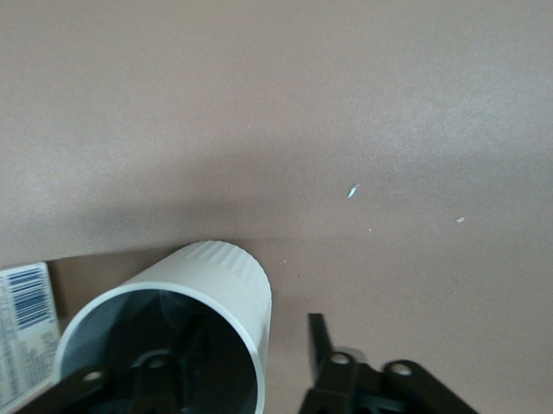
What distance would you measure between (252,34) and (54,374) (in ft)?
0.667

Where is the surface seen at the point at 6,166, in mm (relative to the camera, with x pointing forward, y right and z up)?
(222, -182, 28)

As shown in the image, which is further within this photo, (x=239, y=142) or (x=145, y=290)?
(x=239, y=142)

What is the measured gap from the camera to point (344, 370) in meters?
0.108

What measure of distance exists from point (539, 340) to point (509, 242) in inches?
2.72

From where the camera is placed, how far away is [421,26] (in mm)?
202

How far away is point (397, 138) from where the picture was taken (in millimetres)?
209

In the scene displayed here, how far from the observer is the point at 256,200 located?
0.217 m

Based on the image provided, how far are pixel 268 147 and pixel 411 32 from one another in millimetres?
112

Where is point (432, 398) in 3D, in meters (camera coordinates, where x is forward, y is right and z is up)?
(0.092, 0.043, -0.053)

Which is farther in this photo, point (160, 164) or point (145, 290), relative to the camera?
point (160, 164)

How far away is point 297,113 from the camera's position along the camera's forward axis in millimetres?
211

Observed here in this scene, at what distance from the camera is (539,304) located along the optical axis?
21.6cm

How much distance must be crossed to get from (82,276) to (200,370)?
0.130 metres

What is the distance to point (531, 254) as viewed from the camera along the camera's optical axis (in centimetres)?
21.3

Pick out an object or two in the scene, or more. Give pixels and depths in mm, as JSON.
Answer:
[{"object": "cup", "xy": [229, 266], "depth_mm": 176}]

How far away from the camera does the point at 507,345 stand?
21.9 centimetres
